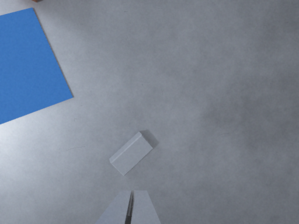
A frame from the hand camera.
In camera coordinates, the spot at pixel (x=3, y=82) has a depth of 21.2 centimeters.
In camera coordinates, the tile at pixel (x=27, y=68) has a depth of 21.7 centimeters.
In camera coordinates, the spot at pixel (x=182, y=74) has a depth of 27.4 centimeters.
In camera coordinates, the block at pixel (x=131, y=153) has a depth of 24.8 centimeters.
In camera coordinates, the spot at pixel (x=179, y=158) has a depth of 28.9 centimeters.
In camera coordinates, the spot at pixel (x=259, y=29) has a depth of 30.2 centimeters.
